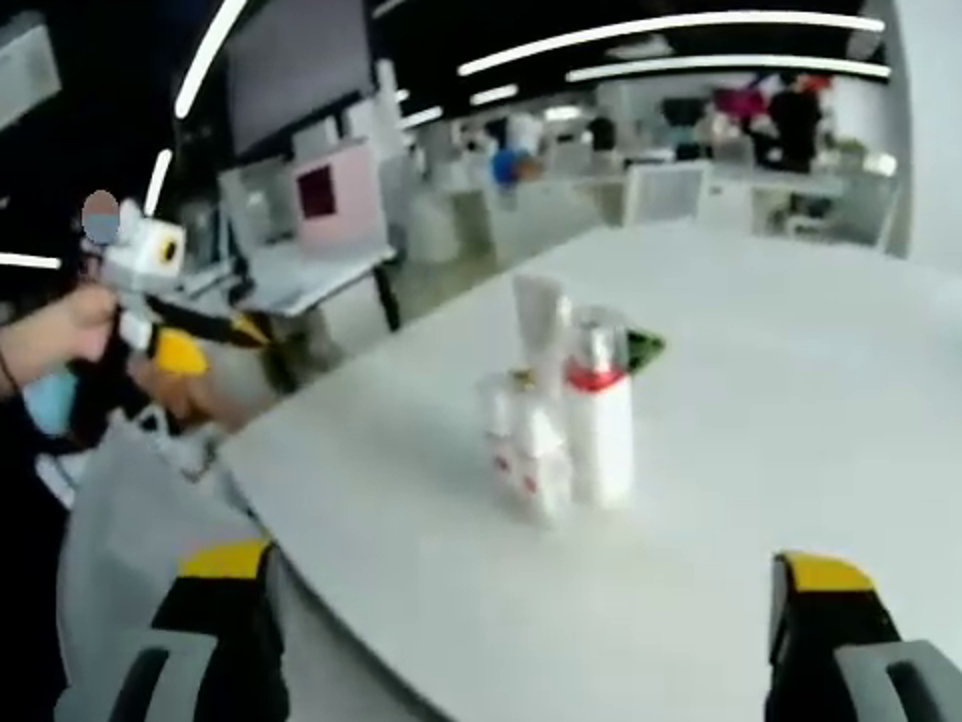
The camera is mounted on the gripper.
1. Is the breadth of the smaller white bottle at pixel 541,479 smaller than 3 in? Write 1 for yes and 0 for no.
1
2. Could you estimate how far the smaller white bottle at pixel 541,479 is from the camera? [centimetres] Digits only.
30.0
